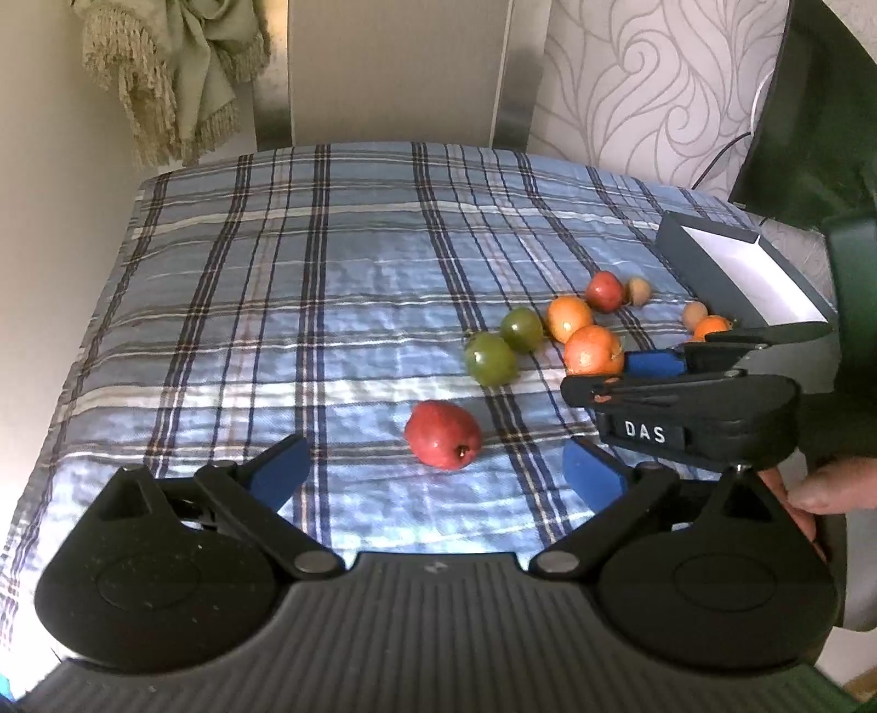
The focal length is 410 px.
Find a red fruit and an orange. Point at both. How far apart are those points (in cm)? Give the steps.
Red fruit: pixel (443, 434), depth ≈ 17.9 cm
Orange: pixel (568, 313), depth ≈ 25.6 cm
Offset in the image plane ≈ 10.2 cm
Depth offset = 25.6 − 17.9 = 7.7 cm
Straight-line distance = √(offset in the image plane² + depth offset²) = √(10.2² + 7.7²) = 12.8 cm
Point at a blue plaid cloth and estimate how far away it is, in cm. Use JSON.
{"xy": [302, 290], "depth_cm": 28.3}
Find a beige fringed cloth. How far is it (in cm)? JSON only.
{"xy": [175, 58], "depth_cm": 27.3}
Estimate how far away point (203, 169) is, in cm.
37.5
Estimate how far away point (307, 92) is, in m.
0.457
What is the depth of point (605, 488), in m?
0.103
